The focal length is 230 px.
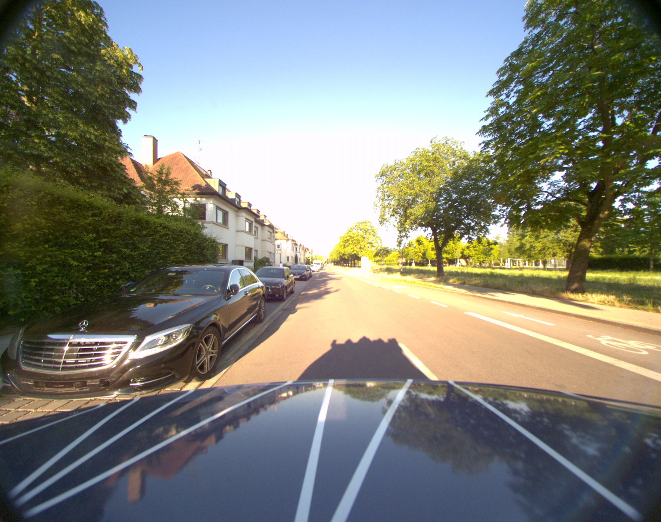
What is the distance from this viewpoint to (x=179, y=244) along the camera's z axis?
9023mm

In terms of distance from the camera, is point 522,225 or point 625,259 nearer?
point 522,225

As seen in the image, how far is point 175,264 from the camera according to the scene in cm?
900

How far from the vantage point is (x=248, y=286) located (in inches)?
213

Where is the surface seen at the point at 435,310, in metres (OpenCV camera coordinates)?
(3.44, 1.56, 7.68)

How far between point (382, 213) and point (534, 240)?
29465mm

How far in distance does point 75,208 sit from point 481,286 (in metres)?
16.2

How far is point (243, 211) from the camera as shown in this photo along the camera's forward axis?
2323 centimetres

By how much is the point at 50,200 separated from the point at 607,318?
12.9 metres

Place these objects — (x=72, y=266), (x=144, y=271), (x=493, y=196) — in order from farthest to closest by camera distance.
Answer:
(x=493, y=196)
(x=144, y=271)
(x=72, y=266)

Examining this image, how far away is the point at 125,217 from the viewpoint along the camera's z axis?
6.88 m

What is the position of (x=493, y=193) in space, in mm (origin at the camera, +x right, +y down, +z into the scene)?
(8074, -3485, 11591)

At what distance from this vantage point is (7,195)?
4.15 metres

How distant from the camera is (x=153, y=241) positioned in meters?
7.69

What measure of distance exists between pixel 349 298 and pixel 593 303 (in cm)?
826

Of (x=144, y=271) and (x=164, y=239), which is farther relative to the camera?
(x=164, y=239)

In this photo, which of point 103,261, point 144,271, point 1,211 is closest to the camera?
point 1,211

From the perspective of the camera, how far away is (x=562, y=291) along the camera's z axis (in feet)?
30.3

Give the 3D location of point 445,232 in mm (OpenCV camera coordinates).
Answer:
(9029, -2514, 18480)

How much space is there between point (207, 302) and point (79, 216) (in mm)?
4374

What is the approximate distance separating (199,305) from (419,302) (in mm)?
8039

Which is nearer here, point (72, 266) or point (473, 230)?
point (72, 266)

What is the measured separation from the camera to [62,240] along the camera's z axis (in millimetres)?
5027
